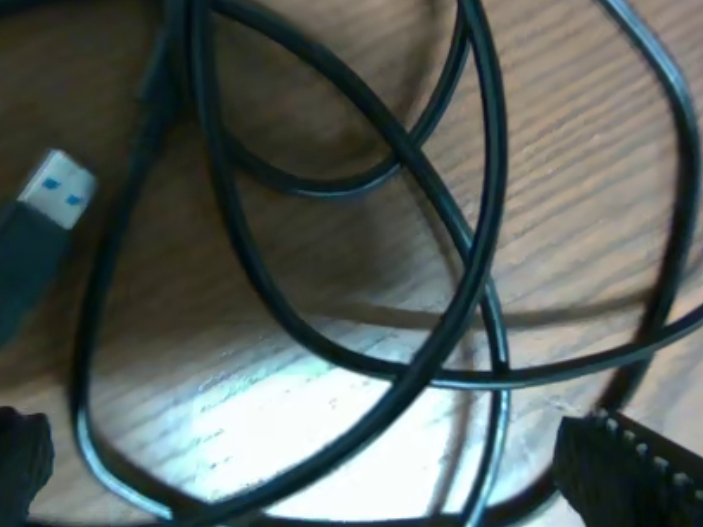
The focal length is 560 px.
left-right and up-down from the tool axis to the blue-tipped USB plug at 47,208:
Left: 2.0 inches, then up: 1.2 inches
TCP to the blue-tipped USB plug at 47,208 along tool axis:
1.3 inches
